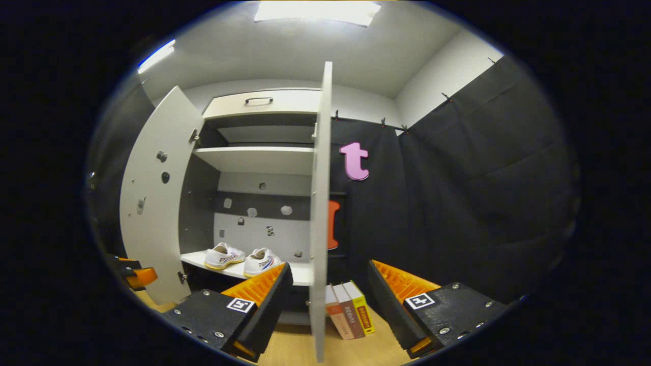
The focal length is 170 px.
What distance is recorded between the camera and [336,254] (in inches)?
32.67

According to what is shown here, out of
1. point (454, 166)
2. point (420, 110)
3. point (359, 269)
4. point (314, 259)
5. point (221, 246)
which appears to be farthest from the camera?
point (420, 110)

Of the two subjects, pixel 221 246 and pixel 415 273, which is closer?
pixel 221 246

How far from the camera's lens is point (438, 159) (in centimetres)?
73.7

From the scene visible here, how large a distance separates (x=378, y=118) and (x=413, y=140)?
951 millimetres

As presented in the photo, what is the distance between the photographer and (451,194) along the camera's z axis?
624 millimetres

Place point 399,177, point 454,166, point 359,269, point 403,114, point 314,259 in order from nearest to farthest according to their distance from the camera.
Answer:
1. point 314,259
2. point 454,166
3. point 359,269
4. point 399,177
5. point 403,114

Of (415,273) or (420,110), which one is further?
(420,110)

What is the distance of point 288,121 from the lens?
567 mm

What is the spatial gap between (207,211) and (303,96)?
2.296 feet

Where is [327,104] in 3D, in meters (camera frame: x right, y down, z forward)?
(0.002, -0.147, 0.224)

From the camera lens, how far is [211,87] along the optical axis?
4.999 ft

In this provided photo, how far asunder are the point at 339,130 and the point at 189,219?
1041mm

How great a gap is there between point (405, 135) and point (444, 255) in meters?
0.96

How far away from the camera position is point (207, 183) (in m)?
0.59

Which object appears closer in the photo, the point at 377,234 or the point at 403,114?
the point at 377,234

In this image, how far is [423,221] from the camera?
791mm

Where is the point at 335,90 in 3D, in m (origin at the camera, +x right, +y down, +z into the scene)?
(0.130, -1.494, 1.837)

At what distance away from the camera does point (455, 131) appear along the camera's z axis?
1.964 ft

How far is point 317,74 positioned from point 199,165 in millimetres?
2020

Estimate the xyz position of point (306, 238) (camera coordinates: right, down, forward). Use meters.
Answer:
(-0.090, 0.263, 0.693)

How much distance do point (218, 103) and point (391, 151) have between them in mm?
1066

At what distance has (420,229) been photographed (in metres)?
0.79
